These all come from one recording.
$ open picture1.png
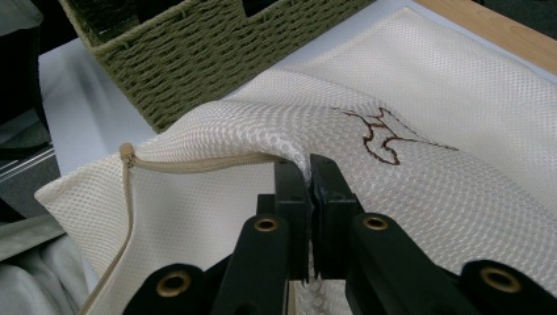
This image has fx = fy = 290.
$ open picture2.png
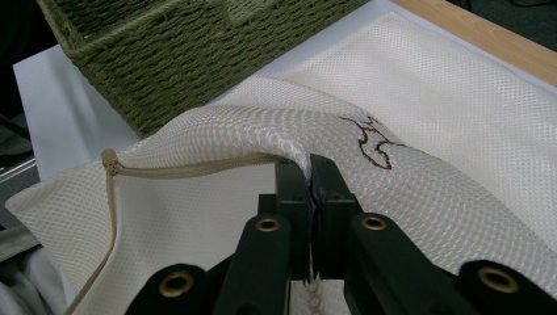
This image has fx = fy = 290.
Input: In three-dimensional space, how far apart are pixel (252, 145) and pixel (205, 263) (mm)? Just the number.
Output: 161
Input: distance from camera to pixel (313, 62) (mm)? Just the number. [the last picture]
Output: 351
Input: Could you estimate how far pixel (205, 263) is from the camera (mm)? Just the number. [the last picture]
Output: 242
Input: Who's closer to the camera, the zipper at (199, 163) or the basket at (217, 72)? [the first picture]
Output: zipper
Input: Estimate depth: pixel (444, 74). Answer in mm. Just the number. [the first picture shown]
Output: 315
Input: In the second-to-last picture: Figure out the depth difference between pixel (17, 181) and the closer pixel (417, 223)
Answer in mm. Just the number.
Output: 1004
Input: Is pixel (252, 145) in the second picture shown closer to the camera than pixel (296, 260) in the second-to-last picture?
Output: No.
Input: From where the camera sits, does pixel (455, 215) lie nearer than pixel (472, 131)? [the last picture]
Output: Yes.
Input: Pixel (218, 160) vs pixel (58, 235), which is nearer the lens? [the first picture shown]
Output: pixel (218, 160)
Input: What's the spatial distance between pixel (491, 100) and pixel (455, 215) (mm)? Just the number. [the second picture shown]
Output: 186
